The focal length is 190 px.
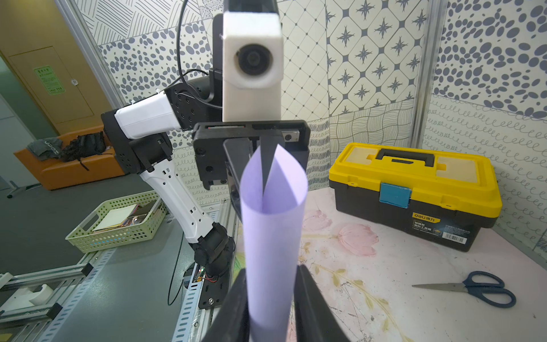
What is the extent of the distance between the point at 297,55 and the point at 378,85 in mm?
302

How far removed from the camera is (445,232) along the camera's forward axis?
470mm

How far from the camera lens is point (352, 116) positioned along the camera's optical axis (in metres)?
0.708

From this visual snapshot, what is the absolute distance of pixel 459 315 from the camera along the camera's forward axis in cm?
37.8

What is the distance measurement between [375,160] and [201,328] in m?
0.600

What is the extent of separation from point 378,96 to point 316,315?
2.541ft

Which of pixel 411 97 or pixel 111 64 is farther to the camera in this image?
pixel 411 97

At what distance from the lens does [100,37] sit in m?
0.554

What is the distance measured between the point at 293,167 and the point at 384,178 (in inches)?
20.08

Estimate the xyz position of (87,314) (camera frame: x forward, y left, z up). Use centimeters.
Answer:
(52.3, 50.3, -37.7)

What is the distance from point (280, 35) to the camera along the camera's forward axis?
96 millimetres

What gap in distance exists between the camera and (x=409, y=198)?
18.56 inches

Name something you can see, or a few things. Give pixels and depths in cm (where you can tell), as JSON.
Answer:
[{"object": "square paper", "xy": [272, 242]}, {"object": "yellow toolbox", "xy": [415, 183], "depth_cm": 45.7}]

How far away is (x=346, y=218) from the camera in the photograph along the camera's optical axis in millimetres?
631

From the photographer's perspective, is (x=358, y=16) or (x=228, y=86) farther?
(x=358, y=16)

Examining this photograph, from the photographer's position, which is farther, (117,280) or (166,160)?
(117,280)

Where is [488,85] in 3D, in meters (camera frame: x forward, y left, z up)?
(0.490, -0.558, 0.195)

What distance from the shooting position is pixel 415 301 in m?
0.409
